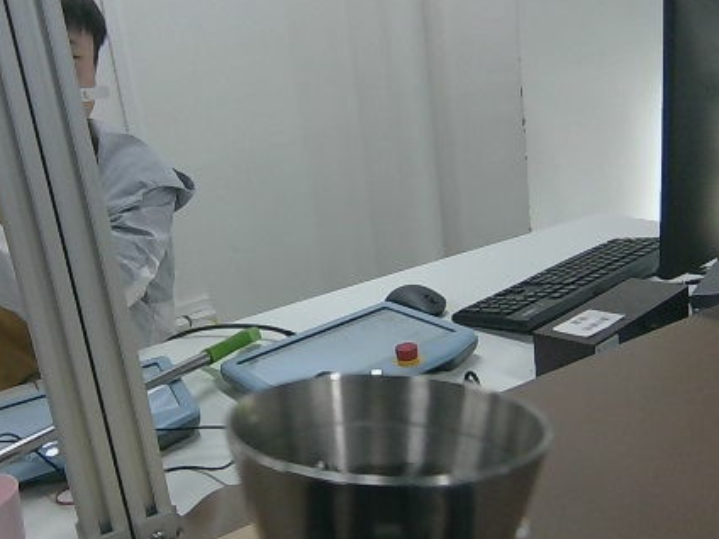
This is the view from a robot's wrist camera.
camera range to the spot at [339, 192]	2.82 metres.
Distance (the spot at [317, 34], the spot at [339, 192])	0.55 metres.
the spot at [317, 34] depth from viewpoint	2.68 metres.
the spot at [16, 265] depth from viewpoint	0.47 metres.
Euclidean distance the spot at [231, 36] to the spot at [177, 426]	1.87 metres.
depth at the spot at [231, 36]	2.52 metres.
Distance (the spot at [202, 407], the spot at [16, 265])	0.57 metres.
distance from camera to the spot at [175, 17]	2.42 metres.
